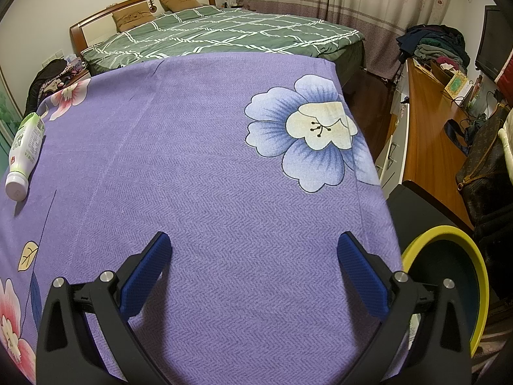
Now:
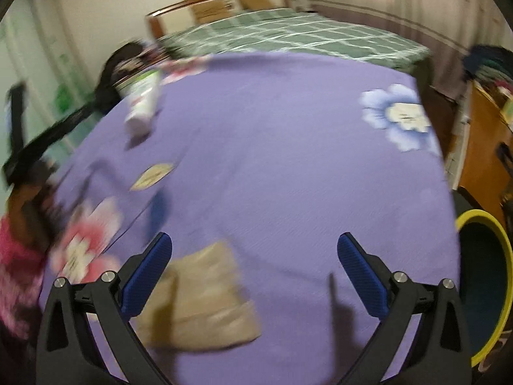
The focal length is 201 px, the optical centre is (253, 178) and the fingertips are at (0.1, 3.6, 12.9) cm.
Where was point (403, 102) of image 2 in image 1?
[316, 102]
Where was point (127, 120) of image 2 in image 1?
[6, 185]
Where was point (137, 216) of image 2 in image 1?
[26, 302]
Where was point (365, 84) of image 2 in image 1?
[260, 84]
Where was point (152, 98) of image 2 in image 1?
[23, 154]
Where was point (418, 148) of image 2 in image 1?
[336, 182]
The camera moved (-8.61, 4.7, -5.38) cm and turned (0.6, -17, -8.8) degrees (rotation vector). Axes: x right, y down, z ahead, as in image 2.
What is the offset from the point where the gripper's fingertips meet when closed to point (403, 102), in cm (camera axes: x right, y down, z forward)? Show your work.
Same point in image 1: (316, 102)
Lens distortion: too large to triangulate
Estimated depth ≈ 20.4 cm
Right of the camera ≈ 20.8 cm
Down from the camera ≈ -10.5 cm
From the fingertips = (right, down, depth) − fingertips = (20.8, -10.5, 20.4) − (0.1, 3.6, 12.9) = (20.7, -14.1, 7.5) cm
Would closing now pinch that exact spot? no
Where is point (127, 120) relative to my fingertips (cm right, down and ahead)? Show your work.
Same point in image 1: (6, 185)
Lens distortion: too large to triangulate
Estimated depth ≈ 22.7 cm
Right of the camera ≈ -17.4 cm
Down from the camera ≈ -8.0 cm
From the fingertips = (right, down, depth) − fingertips = (-17.4, -8.0, 22.7) − (0.1, 3.6, 12.9) = (-17.5, -11.6, 9.8) cm
Would closing now pinch that exact spot? no
